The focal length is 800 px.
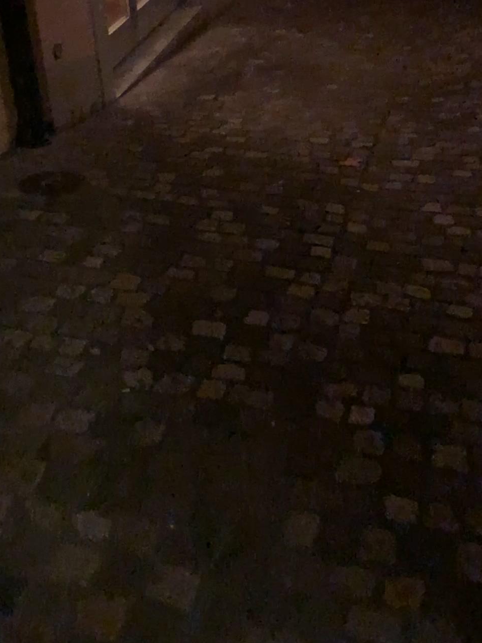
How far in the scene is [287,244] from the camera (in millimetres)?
2804

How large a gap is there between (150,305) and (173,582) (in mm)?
1025

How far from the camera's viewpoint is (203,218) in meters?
2.98

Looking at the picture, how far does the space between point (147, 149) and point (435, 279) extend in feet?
5.30

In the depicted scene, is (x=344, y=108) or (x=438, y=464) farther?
(x=344, y=108)

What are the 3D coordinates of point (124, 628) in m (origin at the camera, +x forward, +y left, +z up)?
(1.44, 0.20, -0.53)

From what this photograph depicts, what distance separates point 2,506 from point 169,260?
118cm

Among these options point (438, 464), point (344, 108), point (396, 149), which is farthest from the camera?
point (344, 108)

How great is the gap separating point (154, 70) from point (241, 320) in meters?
3.06

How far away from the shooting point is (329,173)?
346cm

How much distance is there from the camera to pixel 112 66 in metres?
4.38

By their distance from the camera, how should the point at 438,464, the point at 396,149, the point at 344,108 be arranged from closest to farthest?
the point at 438,464
the point at 396,149
the point at 344,108

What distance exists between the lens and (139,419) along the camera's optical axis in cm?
192

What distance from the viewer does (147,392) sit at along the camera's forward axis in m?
2.01

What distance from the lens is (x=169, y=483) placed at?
68.6 inches

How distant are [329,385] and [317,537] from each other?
53 cm

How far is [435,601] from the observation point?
1.50 metres

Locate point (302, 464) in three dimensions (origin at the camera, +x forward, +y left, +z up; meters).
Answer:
(1.82, -0.14, -0.32)

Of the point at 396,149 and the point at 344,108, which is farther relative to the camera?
the point at 344,108

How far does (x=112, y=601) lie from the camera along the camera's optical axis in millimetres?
1479

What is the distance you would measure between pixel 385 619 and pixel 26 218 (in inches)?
78.8

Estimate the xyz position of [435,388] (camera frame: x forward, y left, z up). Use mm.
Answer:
(2081, -505, -175)
